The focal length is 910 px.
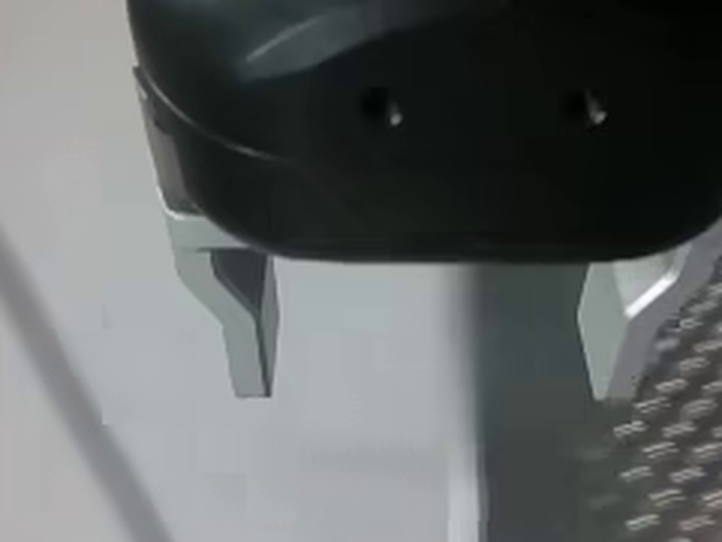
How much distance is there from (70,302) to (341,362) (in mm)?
130

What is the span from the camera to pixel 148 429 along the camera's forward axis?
0.38m

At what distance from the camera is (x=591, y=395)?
380 millimetres

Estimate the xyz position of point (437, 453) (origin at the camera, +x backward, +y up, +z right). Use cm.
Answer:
(-36.6, -7.4, 3.1)

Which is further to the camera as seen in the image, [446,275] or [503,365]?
[446,275]

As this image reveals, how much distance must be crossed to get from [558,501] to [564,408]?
42mm

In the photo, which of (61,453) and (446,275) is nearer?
(61,453)

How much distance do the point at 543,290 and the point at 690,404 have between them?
0.08 m

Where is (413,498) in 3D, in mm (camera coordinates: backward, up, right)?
(-355, -90, 21)

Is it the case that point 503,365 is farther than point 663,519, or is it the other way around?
point 503,365

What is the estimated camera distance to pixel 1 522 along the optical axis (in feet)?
1.17

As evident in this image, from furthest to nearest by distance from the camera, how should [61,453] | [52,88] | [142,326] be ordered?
1. [52,88]
2. [142,326]
3. [61,453]

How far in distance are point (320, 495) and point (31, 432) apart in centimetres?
12.6

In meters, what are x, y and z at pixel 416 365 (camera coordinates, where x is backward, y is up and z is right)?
(-0.391, -0.041, 0.024)

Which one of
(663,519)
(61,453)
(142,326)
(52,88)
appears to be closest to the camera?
(663,519)

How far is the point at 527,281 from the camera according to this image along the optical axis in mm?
416

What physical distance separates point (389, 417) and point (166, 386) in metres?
0.10

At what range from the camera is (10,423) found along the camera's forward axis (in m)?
0.38

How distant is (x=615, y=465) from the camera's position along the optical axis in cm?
36.0

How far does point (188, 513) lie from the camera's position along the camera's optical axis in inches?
14.04

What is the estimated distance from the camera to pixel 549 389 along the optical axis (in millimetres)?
382

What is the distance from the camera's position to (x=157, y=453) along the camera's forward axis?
0.37 meters

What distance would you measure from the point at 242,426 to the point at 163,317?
6.9 cm
